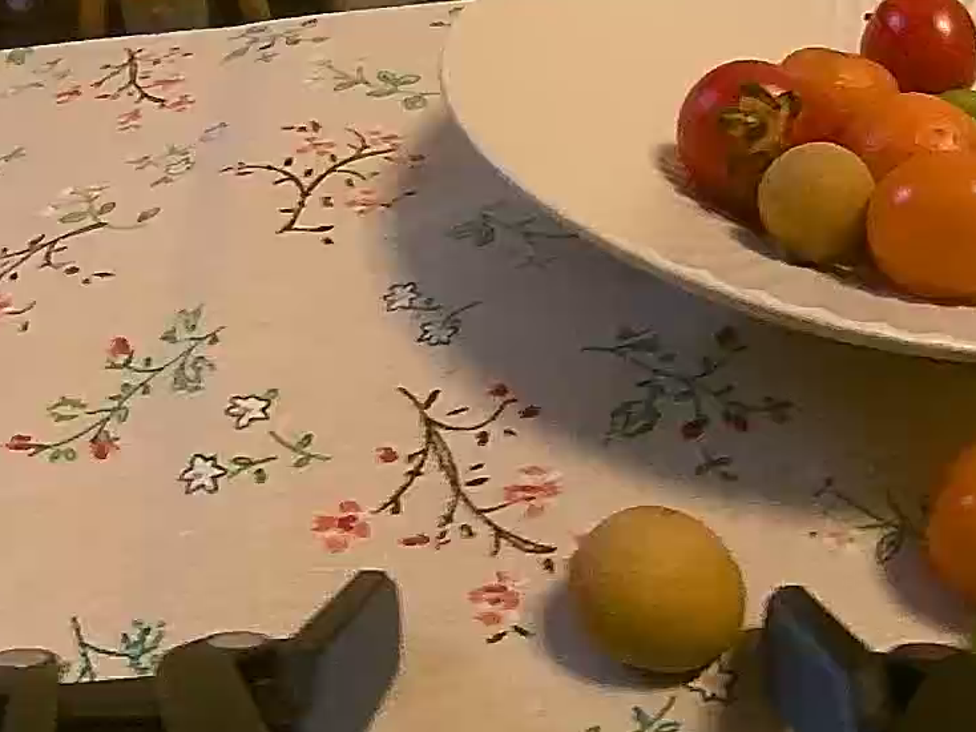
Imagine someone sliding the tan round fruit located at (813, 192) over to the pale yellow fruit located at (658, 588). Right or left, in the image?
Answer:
Left
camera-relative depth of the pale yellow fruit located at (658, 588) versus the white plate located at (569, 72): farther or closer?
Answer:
Closer
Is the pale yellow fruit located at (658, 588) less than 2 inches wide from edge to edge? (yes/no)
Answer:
Yes
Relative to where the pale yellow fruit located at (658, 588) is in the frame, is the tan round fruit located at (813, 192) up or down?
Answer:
Up
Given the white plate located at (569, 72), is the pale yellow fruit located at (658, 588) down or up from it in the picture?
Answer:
Down
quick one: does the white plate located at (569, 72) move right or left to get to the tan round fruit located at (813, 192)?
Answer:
Right
